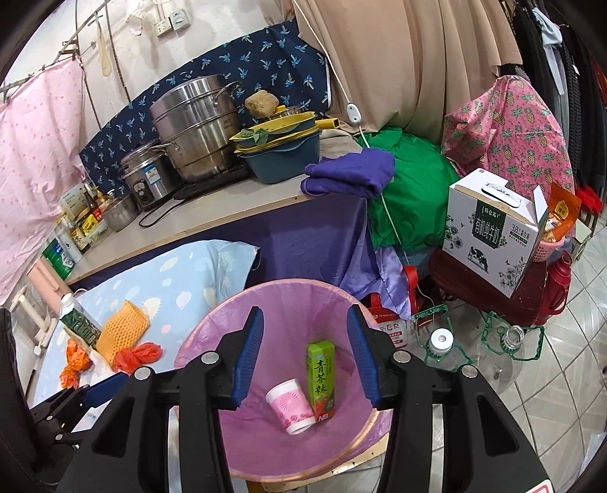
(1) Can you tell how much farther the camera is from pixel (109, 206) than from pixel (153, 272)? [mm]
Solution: 273 millimeters farther.
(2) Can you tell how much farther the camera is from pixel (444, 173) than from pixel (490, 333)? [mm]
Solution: 172 millimeters farther.
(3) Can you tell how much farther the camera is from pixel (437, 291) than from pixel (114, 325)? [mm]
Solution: 579 millimeters farther.
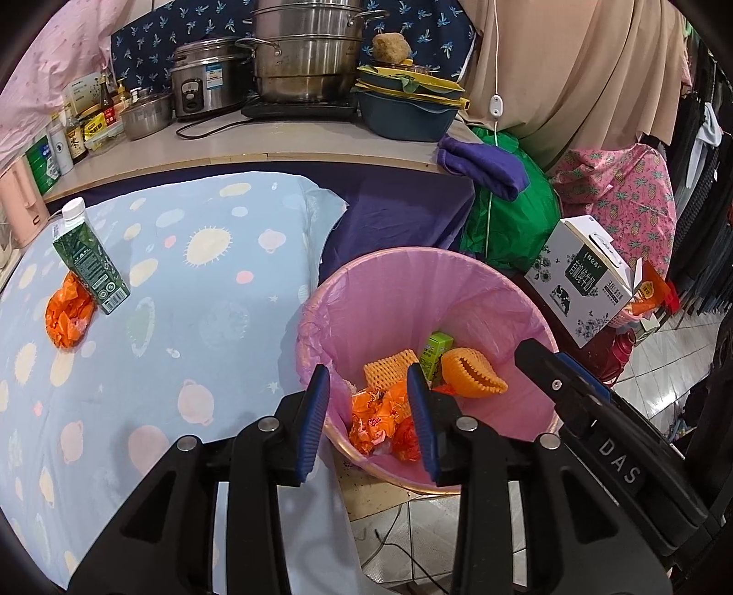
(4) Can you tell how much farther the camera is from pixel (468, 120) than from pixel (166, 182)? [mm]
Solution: 332 millimeters farther.
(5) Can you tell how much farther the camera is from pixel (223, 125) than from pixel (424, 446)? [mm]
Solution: 453 millimeters farther.
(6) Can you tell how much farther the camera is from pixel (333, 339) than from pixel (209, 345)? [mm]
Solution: 43 millimeters farther.
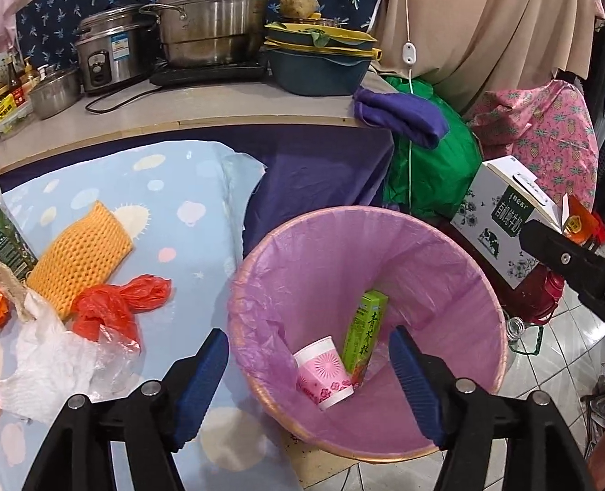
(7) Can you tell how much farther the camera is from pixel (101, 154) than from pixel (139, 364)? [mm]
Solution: 216 millimeters farther.
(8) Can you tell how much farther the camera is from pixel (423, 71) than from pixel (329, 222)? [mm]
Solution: 420 millimeters farther.
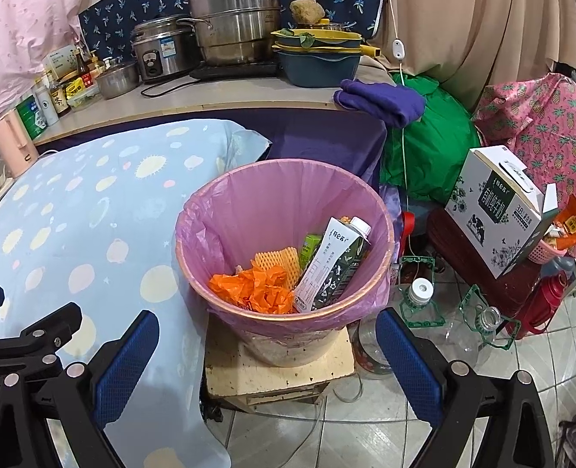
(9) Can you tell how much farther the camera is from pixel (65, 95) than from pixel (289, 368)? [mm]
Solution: 354 millimeters farther.
